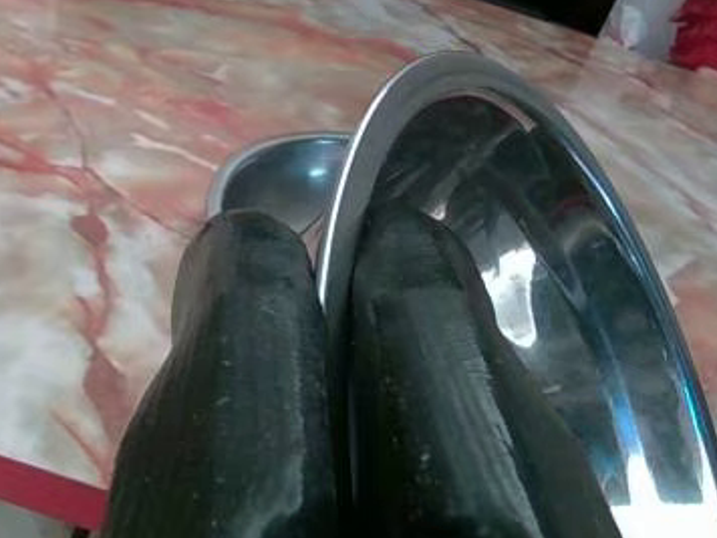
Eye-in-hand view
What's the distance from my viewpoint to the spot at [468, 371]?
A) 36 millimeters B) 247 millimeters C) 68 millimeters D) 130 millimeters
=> C
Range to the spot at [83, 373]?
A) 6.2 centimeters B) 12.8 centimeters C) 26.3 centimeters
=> C
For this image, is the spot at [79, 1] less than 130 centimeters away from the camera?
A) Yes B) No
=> A
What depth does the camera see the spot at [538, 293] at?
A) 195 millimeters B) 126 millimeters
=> A
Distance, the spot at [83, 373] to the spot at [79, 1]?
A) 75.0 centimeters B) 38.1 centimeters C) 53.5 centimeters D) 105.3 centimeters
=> B
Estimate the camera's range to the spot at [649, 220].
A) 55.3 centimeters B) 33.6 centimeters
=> A
